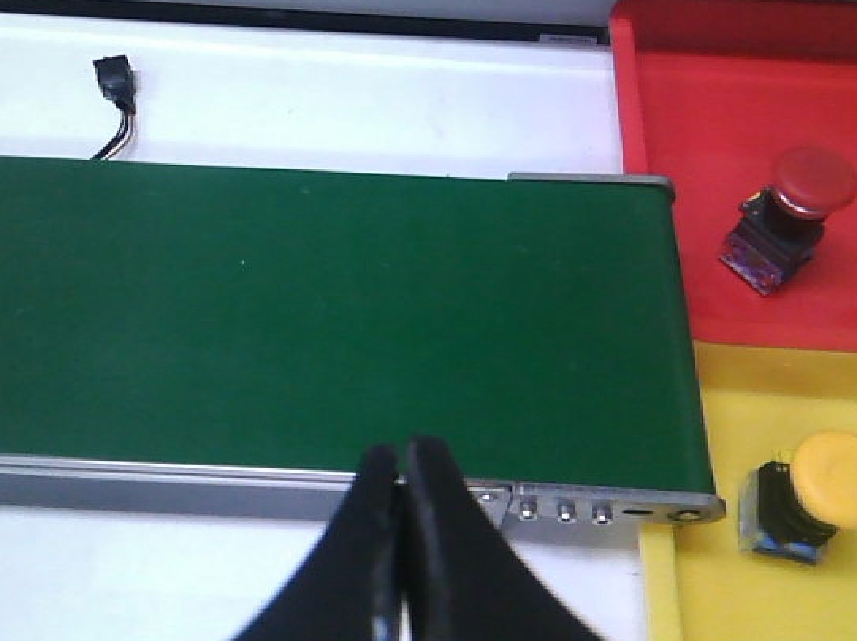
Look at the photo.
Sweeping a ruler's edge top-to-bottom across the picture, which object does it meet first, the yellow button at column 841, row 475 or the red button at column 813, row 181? the red button
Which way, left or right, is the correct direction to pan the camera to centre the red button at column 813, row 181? right
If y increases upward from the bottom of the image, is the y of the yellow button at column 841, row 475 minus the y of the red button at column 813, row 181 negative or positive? negative
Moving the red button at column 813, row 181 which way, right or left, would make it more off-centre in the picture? right
